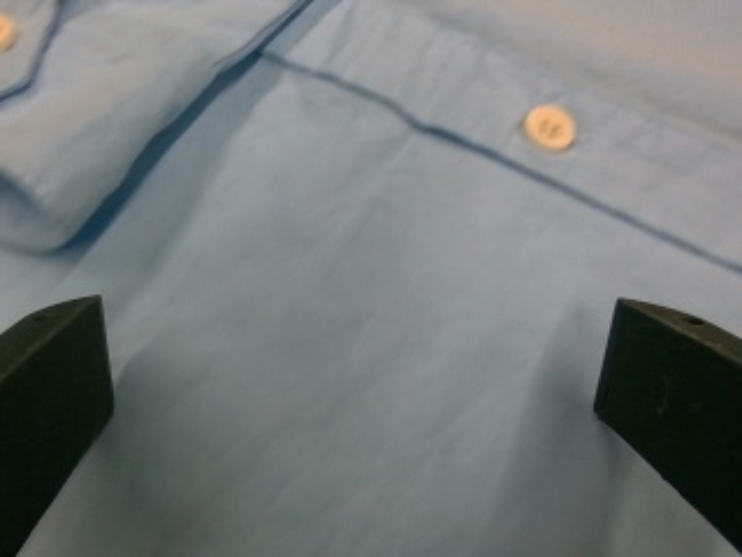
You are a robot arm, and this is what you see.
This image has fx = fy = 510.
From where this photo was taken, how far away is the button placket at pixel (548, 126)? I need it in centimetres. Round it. 22 centimetres
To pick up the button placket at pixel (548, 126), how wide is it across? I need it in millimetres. 23 millimetres
